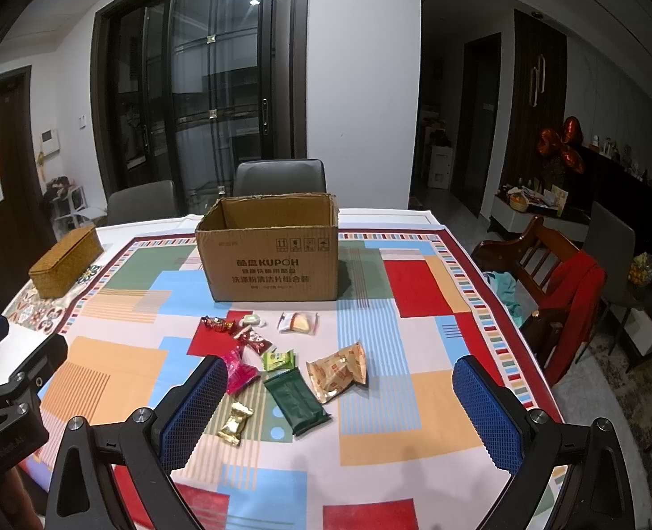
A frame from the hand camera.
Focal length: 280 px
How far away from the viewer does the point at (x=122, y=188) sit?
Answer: 166.6 cm
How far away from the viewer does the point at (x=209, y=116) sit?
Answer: 138.5 cm
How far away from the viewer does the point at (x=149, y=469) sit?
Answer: 4.2 cm
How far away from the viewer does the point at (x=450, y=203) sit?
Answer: 293.9 cm
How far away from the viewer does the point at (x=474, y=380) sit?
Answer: 8.4 cm
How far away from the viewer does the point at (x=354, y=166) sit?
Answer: 143.8 cm
